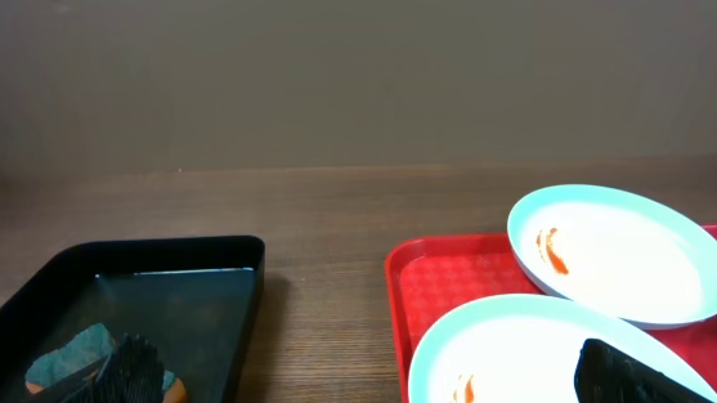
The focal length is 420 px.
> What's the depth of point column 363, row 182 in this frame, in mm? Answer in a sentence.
The distance from the camera to point column 363, row 182 is 563 mm.
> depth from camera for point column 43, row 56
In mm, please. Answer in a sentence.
The camera depth at point column 43, row 56 is 535 mm.
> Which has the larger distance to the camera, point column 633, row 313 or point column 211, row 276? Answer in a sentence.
Of point column 633, row 313 and point column 211, row 276, the one sitting further away is point column 211, row 276.
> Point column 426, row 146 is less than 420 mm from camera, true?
No
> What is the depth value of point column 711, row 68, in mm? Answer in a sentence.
The range from the camera to point column 711, row 68 is 552 mm.
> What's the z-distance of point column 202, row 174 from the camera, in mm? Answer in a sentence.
The estimated depth of point column 202, row 174 from the camera is 607 mm.
